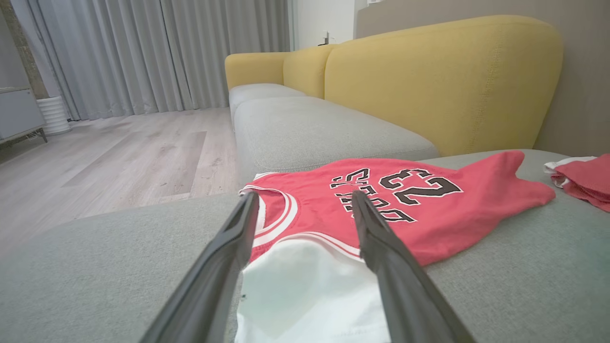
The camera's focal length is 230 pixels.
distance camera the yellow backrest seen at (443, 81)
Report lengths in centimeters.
68.1 centimeters
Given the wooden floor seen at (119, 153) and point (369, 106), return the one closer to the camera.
Point (369, 106)
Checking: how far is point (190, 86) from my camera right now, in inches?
122.4 inches
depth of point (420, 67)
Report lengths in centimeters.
75.7 centimeters
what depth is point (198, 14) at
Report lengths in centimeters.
280.4 centimeters
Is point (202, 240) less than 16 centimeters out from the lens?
No
